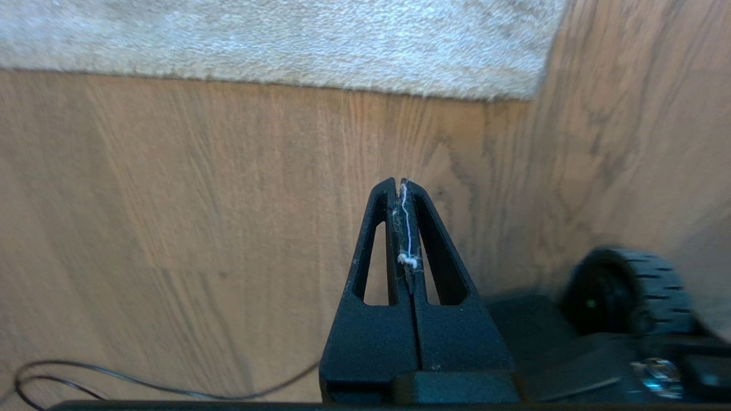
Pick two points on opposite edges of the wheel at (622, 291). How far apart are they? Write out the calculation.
True size ≈ 14.2 cm
Opposite edges: (566, 291), (684, 291)
Size in the image = 684 − 566 = 118 px
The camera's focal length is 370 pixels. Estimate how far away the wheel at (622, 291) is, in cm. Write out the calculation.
Distance from the camera = focal length × true size ÷ size in the image = 370 × 14.2 ÷ 118 = 44.5 cm
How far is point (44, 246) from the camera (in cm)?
55.0
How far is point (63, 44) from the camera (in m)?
0.38
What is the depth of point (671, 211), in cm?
47.3
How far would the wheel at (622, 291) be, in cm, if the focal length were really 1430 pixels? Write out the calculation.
Distance from the camera = focal length × true size ÷ size in the image = 1430 × 14.2 ÷ 118 = 172.1 cm
